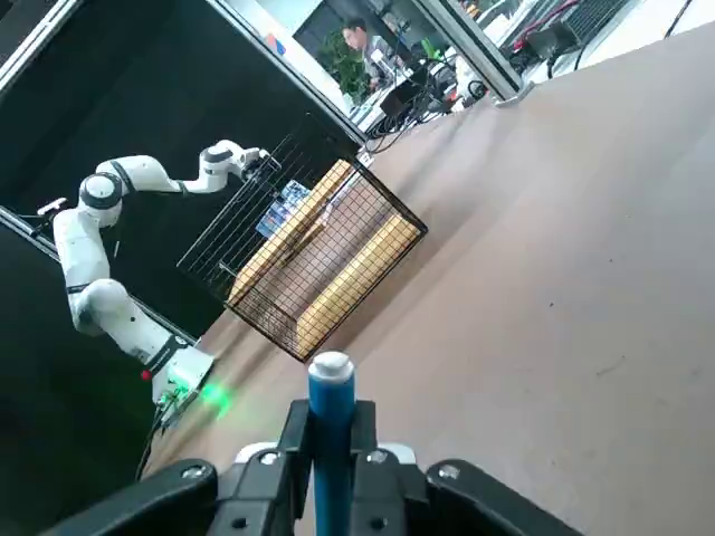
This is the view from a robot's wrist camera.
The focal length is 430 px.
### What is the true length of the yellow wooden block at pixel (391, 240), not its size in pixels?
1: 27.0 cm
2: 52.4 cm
1

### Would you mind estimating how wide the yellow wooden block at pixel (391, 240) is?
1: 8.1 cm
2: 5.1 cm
2

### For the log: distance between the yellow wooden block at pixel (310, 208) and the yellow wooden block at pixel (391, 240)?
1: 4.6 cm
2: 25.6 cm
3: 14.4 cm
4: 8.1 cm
3

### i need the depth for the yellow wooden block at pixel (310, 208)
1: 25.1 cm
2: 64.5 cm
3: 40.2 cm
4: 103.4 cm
2

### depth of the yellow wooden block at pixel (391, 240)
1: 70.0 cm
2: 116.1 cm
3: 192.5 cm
1

